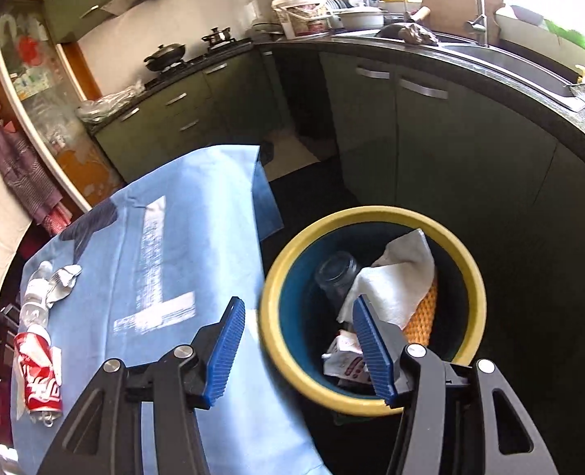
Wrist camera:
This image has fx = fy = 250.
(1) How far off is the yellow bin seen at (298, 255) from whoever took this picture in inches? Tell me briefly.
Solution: 11.5 inches from the camera.
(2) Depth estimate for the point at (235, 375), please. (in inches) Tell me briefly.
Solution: The depth is 6.8 inches.
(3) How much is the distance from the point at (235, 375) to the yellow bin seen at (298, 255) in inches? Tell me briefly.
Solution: Roughly 6.2 inches.
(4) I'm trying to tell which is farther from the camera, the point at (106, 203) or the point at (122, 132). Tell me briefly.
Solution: The point at (122, 132) is deeper.
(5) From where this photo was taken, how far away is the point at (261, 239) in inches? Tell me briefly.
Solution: Estimated at 24.1 inches.
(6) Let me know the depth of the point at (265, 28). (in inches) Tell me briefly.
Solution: It's 55.0 inches away.
